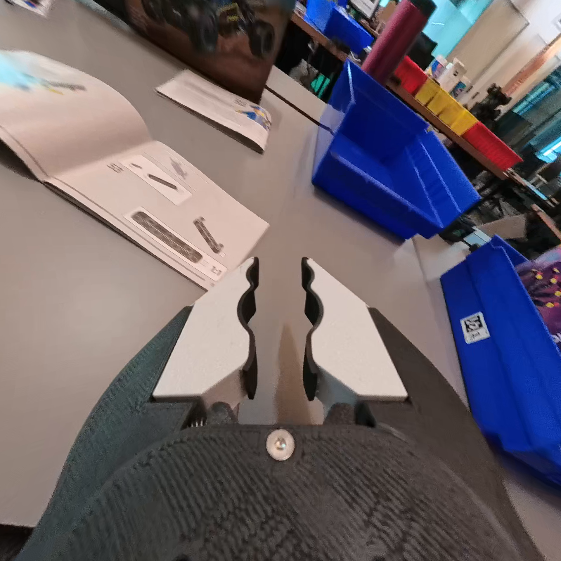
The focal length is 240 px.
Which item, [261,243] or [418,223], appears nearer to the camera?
[261,243]

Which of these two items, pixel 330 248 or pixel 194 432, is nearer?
pixel 194 432

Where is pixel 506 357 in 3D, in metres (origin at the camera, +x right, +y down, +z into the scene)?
(0.263, 0.090, 0.274)

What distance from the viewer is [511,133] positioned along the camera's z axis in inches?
189.16

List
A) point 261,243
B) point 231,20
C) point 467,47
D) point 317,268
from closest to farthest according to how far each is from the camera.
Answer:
1. point 317,268
2. point 261,243
3. point 231,20
4. point 467,47

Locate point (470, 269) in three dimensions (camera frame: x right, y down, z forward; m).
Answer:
(0.308, -0.018, 0.382)

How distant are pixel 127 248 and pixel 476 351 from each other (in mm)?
410

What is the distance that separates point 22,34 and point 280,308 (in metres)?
0.345

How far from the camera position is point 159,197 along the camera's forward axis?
0.191 m

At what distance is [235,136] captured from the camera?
30.1 centimetres

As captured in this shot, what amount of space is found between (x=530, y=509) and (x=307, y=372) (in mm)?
301

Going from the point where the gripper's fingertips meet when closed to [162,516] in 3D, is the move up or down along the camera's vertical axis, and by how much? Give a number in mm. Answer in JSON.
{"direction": "down", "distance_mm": 55}

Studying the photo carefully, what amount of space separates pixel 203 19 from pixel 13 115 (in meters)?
0.285

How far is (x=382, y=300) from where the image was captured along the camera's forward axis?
26.7 cm

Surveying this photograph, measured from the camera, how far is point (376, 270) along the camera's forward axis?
29.5cm

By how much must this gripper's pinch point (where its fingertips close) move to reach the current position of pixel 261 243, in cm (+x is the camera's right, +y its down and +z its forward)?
(-1.8, -2.0, 7.0)

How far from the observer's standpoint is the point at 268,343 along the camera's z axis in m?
0.173

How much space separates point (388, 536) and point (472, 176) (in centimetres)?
234.4

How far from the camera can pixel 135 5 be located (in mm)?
299

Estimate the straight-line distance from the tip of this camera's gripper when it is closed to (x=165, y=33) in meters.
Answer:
0.389

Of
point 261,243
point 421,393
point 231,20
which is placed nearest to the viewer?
point 421,393

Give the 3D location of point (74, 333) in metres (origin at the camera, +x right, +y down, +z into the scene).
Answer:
(-0.108, 0.028, 0.123)

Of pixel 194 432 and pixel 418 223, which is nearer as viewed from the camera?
pixel 194 432

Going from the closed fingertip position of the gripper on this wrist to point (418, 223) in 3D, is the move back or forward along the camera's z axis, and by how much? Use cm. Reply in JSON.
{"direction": "forward", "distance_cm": 18.4}

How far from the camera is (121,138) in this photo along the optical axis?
0.656 ft

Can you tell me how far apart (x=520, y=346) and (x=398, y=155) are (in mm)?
433

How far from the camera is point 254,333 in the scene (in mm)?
171
